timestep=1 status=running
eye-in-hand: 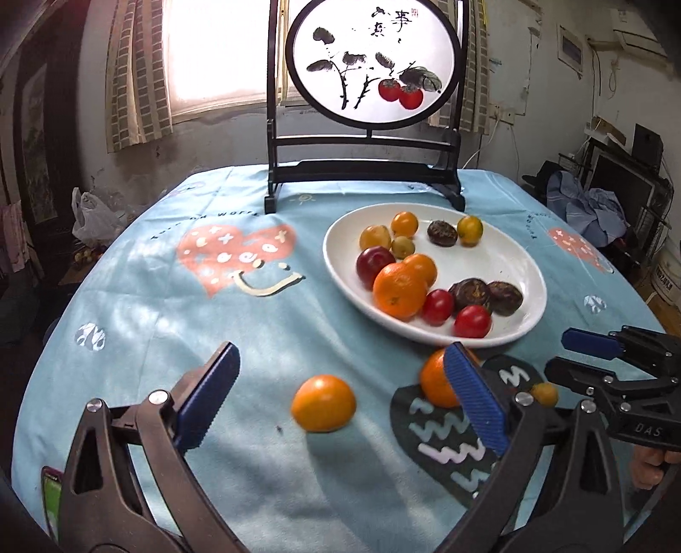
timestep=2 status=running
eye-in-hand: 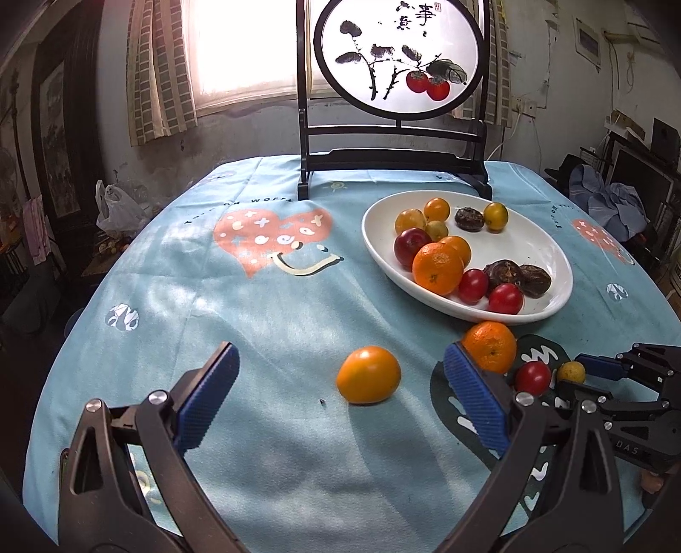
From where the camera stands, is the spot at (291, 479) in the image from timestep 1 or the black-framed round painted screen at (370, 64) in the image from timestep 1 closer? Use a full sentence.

Of the black-framed round painted screen at (370, 64) in the image from timestep 1 and the spot at (291, 479) in the image from timestep 1, the one nearer the lens is the spot at (291, 479) in the image from timestep 1.

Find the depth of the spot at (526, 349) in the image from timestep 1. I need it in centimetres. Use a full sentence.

Along the camera's viewing axis, the spot at (526, 349) in the image from timestep 1 is 20.1 cm out.

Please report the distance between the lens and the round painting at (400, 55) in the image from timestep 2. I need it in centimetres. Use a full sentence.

From where the picture was taken, the round painting at (400, 55) in the image from timestep 2 is about 33.3 cm away.

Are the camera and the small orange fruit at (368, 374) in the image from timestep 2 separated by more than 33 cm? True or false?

False.

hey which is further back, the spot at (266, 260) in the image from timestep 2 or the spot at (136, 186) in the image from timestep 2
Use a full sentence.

From the camera's viewpoint, the farther of the spot at (266, 260) in the image from timestep 2 and the spot at (136, 186) in the image from timestep 2 is the spot at (136, 186) in the image from timestep 2.

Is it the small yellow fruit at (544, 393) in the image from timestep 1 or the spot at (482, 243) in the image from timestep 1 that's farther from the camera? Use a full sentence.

Of the pair the small yellow fruit at (544, 393) in the image from timestep 1 and the spot at (482, 243) in the image from timestep 1, the one farther out is the spot at (482, 243) in the image from timestep 1.

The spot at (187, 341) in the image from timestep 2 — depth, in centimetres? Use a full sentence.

Relative to the camera, the spot at (187, 341) in the image from timestep 2 sits at a depth of 19.1 cm.

